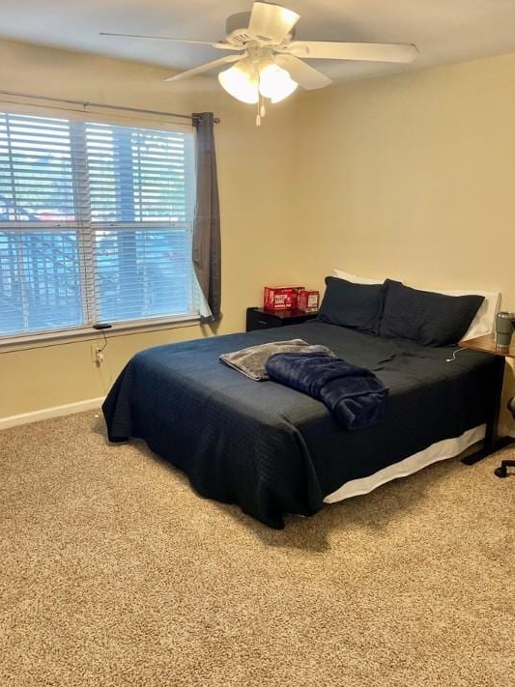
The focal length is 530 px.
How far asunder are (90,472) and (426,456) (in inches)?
75.8

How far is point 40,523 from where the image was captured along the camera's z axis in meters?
2.52

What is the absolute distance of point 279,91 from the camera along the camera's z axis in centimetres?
251

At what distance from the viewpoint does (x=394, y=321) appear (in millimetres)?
3721

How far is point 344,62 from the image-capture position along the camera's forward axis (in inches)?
140

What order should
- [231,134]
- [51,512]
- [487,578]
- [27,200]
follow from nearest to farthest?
[487,578], [51,512], [27,200], [231,134]

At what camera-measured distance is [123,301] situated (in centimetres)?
400

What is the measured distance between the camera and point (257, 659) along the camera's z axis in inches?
70.4

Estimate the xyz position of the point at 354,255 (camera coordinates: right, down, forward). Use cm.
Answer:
(80, -73, 439)

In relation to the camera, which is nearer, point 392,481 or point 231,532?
point 231,532

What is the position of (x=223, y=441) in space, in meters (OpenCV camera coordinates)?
(-0.17, 0.48, 2.59)

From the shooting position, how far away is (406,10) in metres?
2.55

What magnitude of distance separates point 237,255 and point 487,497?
8.83 ft

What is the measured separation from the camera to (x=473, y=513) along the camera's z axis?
268 centimetres

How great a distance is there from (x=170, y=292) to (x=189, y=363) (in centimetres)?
133

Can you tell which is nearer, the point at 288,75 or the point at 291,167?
the point at 288,75

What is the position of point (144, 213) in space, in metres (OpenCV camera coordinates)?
(-0.86, -0.99, 3.99)

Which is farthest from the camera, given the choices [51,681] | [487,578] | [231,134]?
[231,134]

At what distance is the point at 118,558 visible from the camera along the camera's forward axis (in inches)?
89.7

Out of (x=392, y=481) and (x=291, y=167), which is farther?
(x=291, y=167)

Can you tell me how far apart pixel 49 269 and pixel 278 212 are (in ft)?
6.80

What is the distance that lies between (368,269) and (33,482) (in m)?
2.90

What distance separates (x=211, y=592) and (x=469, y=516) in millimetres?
1373
